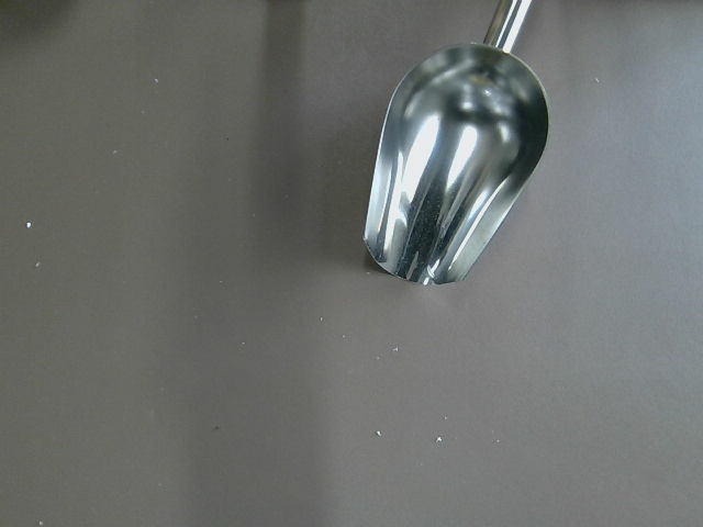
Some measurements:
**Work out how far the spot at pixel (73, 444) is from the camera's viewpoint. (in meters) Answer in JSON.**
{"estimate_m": 0.334}

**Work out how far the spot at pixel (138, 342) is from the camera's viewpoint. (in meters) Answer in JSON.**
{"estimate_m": 0.338}

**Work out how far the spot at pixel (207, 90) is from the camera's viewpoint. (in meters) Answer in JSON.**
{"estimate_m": 0.349}

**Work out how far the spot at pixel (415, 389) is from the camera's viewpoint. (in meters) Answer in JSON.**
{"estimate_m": 0.333}

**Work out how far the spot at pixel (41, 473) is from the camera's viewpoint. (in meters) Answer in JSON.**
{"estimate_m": 0.333}

